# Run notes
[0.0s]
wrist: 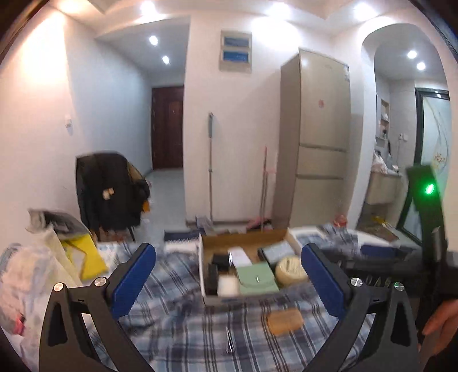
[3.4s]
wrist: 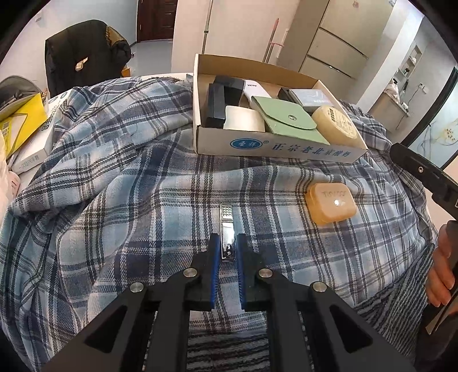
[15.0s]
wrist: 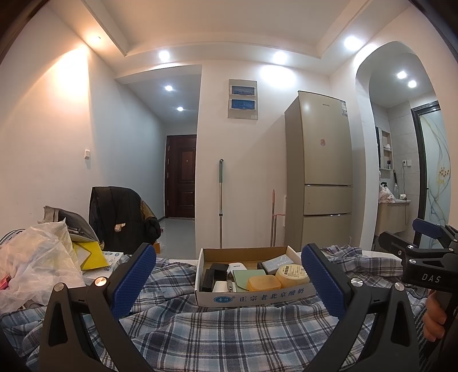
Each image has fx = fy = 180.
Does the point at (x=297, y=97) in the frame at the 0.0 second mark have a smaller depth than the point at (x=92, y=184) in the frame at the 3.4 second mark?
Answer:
no
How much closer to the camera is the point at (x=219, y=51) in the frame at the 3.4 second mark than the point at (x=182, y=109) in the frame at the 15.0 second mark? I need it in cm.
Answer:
220
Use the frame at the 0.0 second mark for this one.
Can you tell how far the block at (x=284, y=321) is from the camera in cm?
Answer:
23
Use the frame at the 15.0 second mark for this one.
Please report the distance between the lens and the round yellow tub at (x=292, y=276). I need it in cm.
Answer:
29
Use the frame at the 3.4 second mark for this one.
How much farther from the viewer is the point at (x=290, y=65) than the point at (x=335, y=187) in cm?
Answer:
89
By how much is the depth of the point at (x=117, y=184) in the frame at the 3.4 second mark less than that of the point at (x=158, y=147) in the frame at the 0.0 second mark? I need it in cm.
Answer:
391
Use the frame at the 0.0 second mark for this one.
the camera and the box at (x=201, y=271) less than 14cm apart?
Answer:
no
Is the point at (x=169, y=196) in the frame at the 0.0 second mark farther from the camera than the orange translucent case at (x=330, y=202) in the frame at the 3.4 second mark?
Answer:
yes
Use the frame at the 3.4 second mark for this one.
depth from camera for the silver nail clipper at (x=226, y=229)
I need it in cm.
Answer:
14
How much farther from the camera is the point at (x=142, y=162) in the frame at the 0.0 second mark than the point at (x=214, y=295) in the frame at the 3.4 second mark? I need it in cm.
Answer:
343
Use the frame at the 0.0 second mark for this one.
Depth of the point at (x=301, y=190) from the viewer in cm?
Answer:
136
